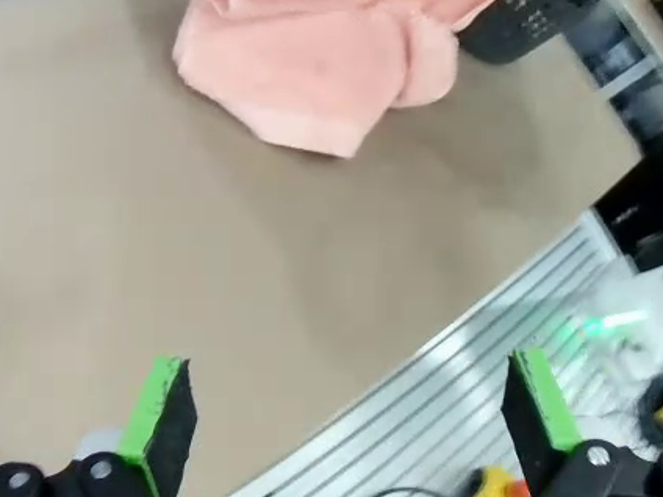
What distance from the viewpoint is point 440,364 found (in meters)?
0.830

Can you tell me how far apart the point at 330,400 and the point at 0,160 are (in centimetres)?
41.7

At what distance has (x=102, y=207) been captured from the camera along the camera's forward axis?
0.535 metres

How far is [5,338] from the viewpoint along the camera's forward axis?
1.488ft

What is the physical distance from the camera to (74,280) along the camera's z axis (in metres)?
0.501

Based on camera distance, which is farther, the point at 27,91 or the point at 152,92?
the point at 152,92

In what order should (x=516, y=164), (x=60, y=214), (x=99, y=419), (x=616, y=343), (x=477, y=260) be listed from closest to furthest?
(x=99, y=419) → (x=60, y=214) → (x=477, y=260) → (x=516, y=164) → (x=616, y=343)

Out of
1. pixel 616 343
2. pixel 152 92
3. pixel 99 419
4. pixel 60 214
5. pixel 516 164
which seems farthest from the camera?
pixel 616 343

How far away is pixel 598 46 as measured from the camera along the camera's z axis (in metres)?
2.061

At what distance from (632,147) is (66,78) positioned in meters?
1.036

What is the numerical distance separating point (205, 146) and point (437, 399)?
48.7 centimetres

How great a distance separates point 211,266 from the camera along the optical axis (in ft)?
1.868

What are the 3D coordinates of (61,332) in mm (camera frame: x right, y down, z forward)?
(-248, 80, 481)

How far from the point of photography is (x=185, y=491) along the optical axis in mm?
482

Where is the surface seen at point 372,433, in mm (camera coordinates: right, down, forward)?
(55, 253, 745)

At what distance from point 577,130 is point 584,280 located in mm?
297

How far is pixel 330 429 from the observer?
2.370ft

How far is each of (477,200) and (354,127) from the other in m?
0.226

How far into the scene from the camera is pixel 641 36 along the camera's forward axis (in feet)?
5.477

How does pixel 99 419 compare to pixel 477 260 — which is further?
pixel 477 260

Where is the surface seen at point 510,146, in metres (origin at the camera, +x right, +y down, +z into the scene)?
(0.281, -0.159, 0.851)

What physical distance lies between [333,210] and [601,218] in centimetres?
185.2

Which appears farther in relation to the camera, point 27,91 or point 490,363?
point 490,363
